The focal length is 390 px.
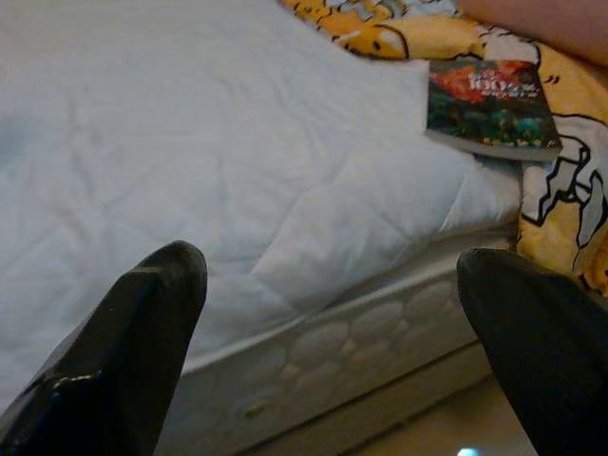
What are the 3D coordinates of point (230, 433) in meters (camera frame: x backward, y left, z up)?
(-0.406, 0.079, -0.221)

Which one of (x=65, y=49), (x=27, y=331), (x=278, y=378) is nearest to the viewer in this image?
(x=27, y=331)

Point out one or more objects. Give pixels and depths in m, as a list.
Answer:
- book [490,95]: 0.494 m

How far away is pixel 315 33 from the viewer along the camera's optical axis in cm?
66.8

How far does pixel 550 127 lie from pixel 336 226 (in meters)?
0.290

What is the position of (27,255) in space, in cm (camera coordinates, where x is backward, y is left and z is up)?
(-28.4, 20.6, -2.3)

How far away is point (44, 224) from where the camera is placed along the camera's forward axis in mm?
300

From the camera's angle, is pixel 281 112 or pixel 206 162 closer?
pixel 206 162

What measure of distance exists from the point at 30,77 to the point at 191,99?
19.9 centimetres

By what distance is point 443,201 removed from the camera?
40.1cm

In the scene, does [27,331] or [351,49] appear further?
[351,49]

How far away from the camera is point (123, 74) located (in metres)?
0.495

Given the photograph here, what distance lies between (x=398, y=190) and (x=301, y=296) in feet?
0.486

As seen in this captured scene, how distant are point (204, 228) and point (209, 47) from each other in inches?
15.23

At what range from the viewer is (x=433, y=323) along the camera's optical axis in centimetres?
46.6

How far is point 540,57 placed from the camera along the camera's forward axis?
54.7 cm

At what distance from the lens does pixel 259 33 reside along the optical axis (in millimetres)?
652

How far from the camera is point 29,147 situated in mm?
361
